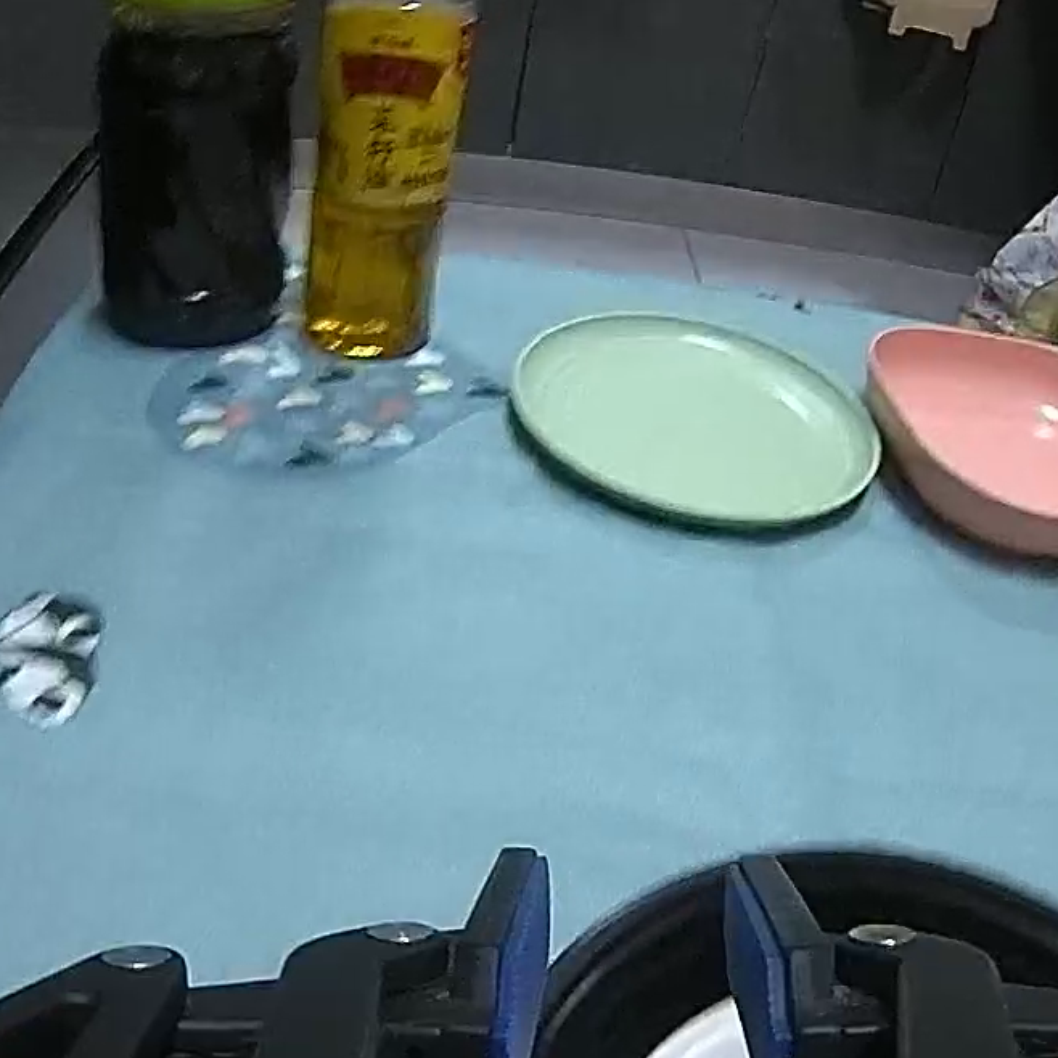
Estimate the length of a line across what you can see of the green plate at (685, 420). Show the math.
Actual size ≈ 14.8 cm
Opposite edges: (514, 375), (875, 469)
Apparent size = √((875 − 514)² + (469 − 375)²) = 373 px
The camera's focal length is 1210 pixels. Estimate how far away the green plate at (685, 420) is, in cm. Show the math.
Distance = focal length × actual size ÷ apparent size = 1210 × 14.8 ÷ 373 = 48.0 cm
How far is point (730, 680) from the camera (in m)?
0.38
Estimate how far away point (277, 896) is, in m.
0.29
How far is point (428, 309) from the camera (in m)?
0.49
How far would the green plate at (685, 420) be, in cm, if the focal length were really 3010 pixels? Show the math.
Distance = focal length × actual size ÷ apparent size = 3010 × 14.8 ÷ 373 = 119.4 cm
